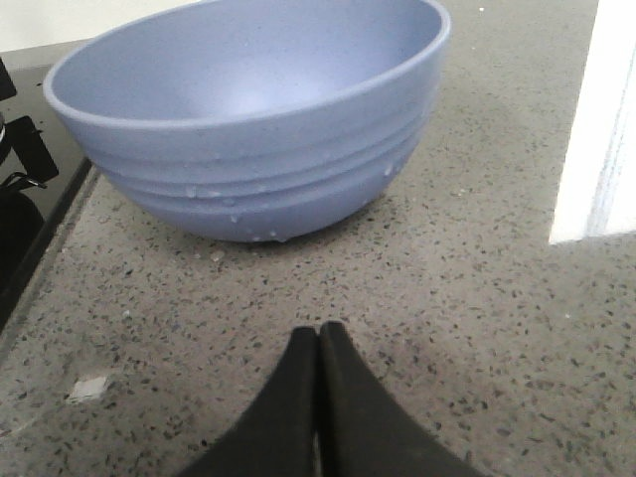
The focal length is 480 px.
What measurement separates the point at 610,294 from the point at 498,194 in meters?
0.07

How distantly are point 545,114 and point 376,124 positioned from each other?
0.16 m

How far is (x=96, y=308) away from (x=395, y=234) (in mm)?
120

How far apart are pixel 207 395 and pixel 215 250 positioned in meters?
0.07

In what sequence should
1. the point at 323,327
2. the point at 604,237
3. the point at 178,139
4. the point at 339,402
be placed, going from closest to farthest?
the point at 339,402 < the point at 323,327 < the point at 178,139 < the point at 604,237

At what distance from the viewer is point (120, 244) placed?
0.709ft

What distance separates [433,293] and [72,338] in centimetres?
12.9

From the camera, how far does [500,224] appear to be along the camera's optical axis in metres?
0.20

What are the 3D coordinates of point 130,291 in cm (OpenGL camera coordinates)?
(-7.5, -2.5, -19.1)

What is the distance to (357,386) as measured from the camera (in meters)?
0.09

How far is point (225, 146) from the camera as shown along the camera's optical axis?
0.439 feet

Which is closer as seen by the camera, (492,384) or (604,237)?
(492,384)

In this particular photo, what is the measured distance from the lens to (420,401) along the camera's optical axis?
0.14m

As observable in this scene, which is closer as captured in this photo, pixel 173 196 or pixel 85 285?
pixel 173 196

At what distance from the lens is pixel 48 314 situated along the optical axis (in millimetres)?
186

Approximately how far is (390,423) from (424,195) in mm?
157

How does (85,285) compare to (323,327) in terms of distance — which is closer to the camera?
(323,327)

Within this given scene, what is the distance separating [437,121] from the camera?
27.5cm

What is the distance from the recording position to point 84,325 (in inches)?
7.06

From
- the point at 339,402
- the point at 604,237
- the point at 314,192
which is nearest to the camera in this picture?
the point at 339,402

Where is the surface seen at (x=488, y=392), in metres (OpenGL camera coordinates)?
(0.047, -0.047, -0.140)

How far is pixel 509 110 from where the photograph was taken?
27.5 centimetres

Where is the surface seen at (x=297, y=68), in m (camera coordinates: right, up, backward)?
(-0.013, 0.085, -0.258)
